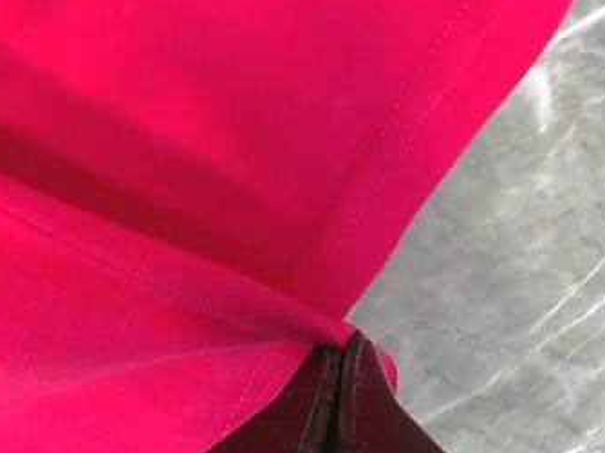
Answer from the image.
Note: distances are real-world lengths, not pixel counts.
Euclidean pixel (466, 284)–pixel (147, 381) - 3 inches
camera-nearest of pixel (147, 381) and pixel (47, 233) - pixel (47, 233)
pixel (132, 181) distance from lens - 5 inches
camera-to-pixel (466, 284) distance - 7 inches
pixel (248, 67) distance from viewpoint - 5 inches
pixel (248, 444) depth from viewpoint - 4 inches
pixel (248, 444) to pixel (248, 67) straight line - 3 inches
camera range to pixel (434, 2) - 5 inches
